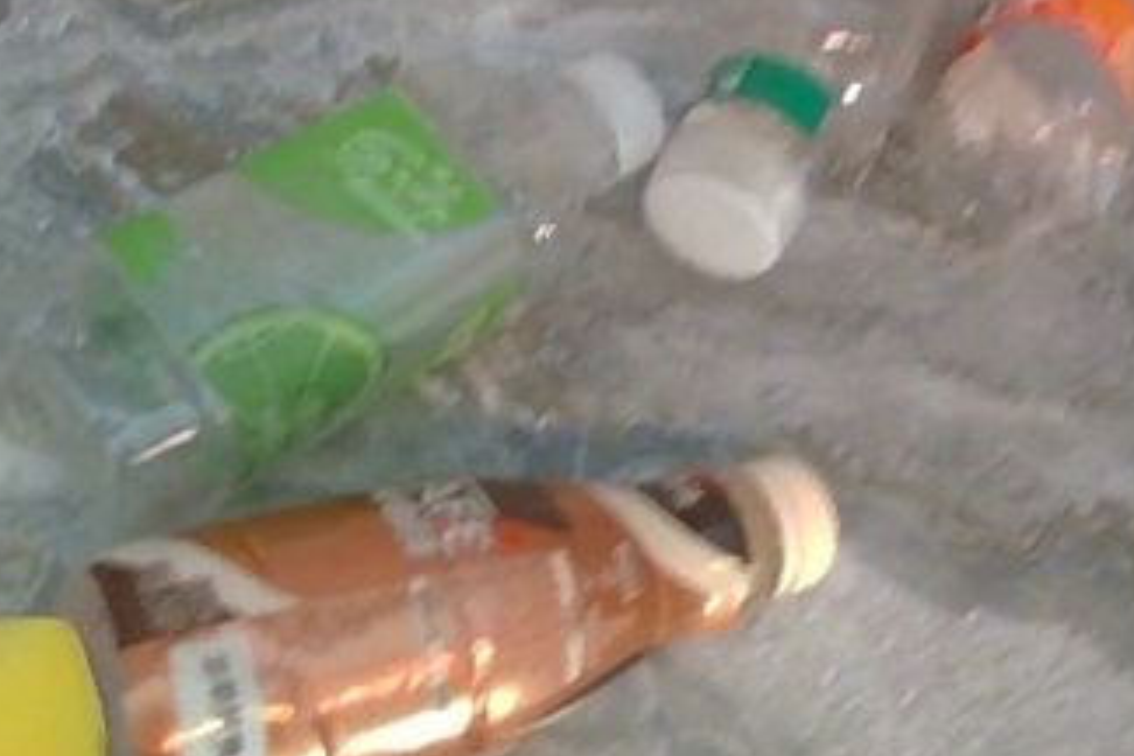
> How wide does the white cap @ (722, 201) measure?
39 millimeters
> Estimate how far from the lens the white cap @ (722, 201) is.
348 millimeters
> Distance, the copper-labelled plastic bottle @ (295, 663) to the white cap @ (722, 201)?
153 millimeters
